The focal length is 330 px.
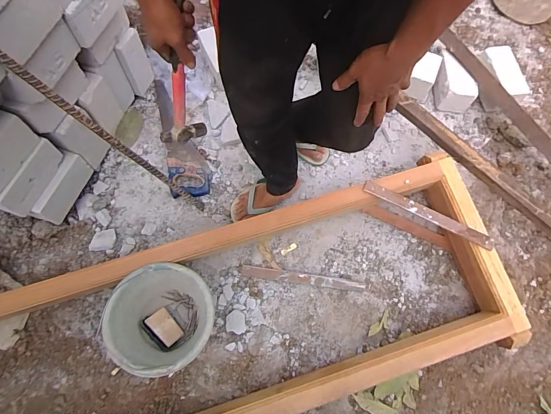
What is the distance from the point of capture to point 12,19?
0.644 metres

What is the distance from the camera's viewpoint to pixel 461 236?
904mm

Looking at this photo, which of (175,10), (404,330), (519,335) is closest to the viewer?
(175,10)

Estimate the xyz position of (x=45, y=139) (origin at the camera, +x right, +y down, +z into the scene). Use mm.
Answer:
(-590, -171, 854)

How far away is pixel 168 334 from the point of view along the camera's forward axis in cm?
88.3

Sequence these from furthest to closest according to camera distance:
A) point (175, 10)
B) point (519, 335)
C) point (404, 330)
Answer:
point (404, 330) > point (519, 335) > point (175, 10)

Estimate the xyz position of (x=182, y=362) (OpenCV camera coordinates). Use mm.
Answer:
(-214, 358, 770)

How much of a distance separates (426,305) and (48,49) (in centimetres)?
119.5

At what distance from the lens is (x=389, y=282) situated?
102.0cm

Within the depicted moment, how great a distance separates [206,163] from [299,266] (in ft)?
1.491

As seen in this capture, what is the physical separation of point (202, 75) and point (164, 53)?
0.670m

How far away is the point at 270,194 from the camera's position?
3.475 ft

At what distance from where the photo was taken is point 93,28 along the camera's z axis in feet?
2.788

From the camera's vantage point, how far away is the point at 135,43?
3.501 feet

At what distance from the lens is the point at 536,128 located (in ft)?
3.499

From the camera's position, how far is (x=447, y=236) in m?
1.028

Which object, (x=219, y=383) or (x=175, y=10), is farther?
(x=219, y=383)

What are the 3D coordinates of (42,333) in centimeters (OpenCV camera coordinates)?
(-63.1, 34.4, 90.5)

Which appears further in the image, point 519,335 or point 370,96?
point 519,335

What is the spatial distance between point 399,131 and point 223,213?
26.55 inches

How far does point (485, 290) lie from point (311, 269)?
47.2cm

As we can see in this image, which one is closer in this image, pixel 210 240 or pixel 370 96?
pixel 370 96

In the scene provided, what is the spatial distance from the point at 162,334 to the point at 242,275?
272 mm
